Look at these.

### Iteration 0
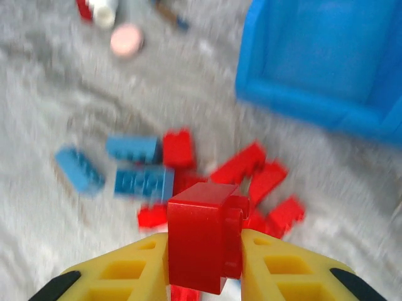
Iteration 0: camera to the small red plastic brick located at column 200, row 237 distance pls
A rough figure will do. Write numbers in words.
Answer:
Eight centimetres

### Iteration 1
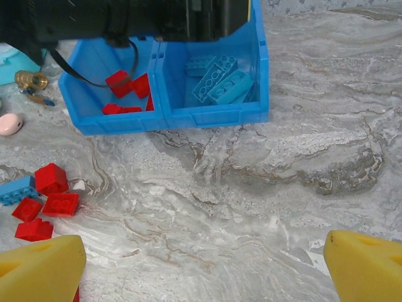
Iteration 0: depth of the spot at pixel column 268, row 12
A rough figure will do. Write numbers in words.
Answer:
Twenty-four centimetres
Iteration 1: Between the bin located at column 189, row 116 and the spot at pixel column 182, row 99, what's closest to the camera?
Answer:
The bin located at column 189, row 116

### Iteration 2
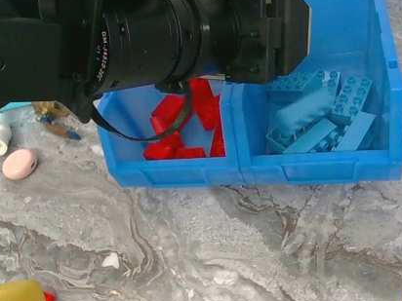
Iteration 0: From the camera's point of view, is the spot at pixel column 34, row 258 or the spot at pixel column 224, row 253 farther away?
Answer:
The spot at pixel column 34, row 258
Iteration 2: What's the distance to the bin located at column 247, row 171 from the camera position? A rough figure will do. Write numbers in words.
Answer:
Thirty-nine centimetres

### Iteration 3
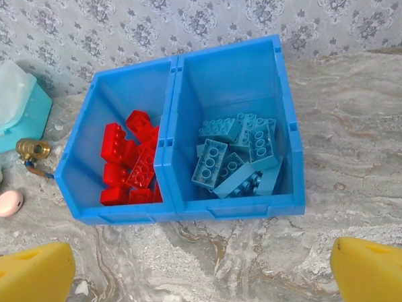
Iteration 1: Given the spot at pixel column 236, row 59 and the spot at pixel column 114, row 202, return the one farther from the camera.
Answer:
The spot at pixel column 236, row 59

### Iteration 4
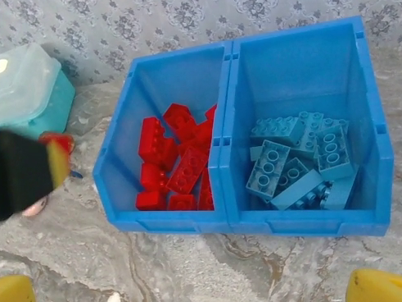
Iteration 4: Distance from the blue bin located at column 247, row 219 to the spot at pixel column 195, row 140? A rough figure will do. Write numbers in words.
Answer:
Sixteen centimetres
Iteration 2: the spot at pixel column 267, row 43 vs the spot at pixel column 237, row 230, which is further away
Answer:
The spot at pixel column 237, row 230
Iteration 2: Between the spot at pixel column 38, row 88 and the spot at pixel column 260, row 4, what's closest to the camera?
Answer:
The spot at pixel column 38, row 88
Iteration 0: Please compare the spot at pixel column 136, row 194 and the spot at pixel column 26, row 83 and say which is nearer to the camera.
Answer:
The spot at pixel column 136, row 194
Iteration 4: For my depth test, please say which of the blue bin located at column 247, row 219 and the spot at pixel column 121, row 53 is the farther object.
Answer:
The spot at pixel column 121, row 53
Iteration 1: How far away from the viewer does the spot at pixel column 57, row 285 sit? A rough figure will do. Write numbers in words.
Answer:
Eight centimetres
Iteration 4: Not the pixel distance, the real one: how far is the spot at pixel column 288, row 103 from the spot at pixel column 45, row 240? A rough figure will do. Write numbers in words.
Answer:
Forty-two centimetres
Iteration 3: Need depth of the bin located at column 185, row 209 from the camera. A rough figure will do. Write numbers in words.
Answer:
Thirty-two centimetres
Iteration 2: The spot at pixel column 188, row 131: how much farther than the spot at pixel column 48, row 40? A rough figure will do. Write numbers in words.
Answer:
Thirty-five centimetres
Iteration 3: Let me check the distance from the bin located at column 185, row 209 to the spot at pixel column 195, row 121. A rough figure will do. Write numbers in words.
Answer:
Fifteen centimetres
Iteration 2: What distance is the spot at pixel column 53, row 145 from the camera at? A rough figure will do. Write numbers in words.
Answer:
Fifty-nine centimetres
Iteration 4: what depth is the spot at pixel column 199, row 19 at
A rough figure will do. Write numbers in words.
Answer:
Fifty-four centimetres
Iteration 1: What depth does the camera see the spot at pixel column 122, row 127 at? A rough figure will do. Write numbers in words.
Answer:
Thirty-nine centimetres
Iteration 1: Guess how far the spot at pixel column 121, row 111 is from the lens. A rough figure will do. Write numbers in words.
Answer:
Forty-two centimetres
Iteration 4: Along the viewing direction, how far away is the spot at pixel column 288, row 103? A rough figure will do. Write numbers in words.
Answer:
Forty-eight centimetres
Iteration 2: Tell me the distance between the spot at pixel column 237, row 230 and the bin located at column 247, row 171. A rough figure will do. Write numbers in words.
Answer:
Seven centimetres
